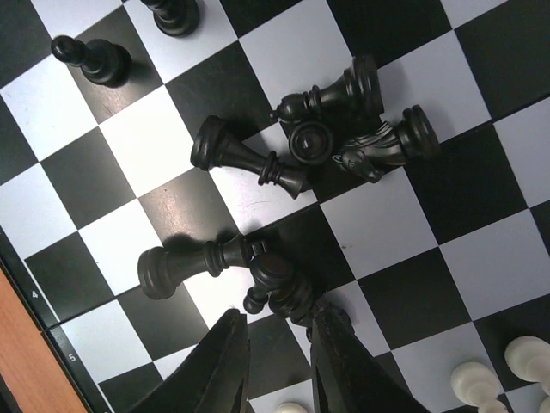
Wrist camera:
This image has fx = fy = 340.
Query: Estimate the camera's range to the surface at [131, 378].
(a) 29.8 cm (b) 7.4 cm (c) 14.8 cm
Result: c
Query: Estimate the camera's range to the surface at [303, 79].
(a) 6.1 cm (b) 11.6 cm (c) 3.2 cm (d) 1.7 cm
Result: b
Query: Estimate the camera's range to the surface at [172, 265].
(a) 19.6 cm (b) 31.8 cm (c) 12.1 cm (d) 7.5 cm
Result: c
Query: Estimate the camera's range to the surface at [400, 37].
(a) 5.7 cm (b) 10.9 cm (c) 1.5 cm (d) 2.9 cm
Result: b
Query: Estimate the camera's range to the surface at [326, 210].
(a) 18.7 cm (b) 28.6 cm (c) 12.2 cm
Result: c
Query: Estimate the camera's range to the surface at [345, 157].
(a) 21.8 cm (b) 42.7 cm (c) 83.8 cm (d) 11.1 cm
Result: d
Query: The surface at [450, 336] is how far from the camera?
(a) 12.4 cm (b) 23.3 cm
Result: a
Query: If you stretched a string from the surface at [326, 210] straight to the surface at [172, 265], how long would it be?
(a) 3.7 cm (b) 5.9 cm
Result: b
